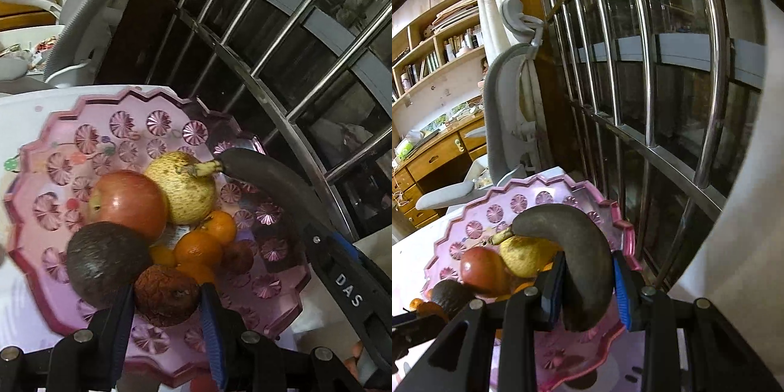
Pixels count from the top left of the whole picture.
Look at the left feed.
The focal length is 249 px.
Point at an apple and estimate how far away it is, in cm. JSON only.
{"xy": [129, 205], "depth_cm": 17.7}
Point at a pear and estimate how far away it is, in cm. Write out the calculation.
Location: (183, 188)
Edge pixels: (166, 153), (201, 219)
Apparent span = √((201 − 166)² + (219 − 153)²) = 75 px
Actual span ≈ 6.9 cm
Depth = focal length × actual span ÷ apparent span = 249 × 6.9 ÷ 75 = 22.9 cm
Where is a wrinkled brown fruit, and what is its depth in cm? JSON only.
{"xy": [166, 295], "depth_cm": 10.6}
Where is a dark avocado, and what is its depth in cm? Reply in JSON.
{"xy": [106, 263], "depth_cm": 13.8}
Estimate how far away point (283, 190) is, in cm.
18.1
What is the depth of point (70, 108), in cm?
28.1
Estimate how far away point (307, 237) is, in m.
0.162
